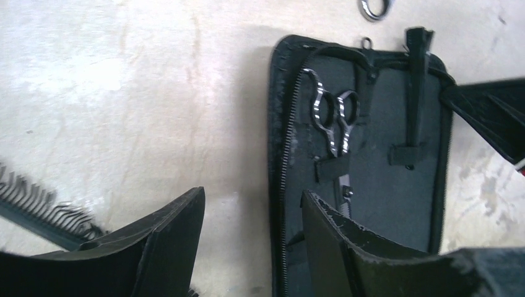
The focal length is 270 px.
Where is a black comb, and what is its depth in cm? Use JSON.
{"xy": [60, 222], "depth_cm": 15.6}
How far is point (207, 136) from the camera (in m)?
0.178
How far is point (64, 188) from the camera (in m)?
0.155
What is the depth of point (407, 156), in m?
0.228
